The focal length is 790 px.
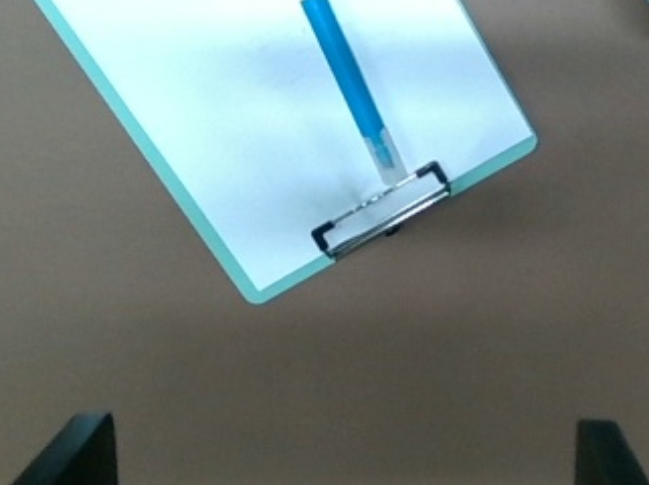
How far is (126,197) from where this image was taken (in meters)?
0.525

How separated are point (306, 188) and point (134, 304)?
0.145 metres

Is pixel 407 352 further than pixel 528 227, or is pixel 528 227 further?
pixel 407 352

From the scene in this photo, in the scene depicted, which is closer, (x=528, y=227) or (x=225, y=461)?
(x=528, y=227)

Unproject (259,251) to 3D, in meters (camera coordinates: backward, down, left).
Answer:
(-0.530, 0.005, 0.042)

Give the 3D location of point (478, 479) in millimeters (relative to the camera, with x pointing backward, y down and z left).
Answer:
(-584, 172, -113)

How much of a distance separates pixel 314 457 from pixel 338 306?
121mm

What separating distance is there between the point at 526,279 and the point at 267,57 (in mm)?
226

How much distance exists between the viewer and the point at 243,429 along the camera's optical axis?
583 millimetres

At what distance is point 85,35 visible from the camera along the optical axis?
0.487 m

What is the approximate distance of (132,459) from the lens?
59.8 cm

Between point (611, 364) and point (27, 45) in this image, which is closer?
point (27, 45)

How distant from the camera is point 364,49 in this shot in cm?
47.5

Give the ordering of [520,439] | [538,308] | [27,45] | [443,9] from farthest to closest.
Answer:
1. [520,439]
2. [538,308]
3. [27,45]
4. [443,9]

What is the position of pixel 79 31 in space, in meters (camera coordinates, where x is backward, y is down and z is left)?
(-0.487, -0.131, 0.150)

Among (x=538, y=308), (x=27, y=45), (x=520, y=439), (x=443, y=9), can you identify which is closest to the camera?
(x=443, y=9)

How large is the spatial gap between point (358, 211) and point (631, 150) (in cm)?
18.1

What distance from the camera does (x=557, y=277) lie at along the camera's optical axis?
20.56 inches

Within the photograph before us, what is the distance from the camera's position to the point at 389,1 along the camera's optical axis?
0.463 m

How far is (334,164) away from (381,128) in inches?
1.61

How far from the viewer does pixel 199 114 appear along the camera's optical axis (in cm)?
49.9

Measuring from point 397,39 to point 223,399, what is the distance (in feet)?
0.919

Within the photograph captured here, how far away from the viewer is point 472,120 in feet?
1.592
